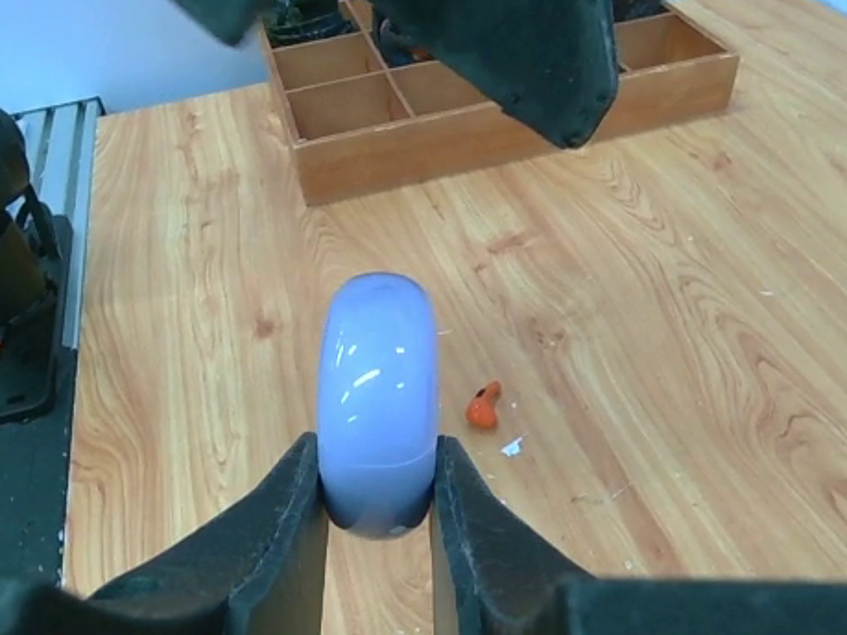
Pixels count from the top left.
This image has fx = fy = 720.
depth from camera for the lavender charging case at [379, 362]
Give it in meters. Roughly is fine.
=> 0.12
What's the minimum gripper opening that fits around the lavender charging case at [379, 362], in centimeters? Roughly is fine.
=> 2
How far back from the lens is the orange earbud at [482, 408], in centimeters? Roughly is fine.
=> 37
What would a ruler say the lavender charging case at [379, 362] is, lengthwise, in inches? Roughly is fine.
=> 2
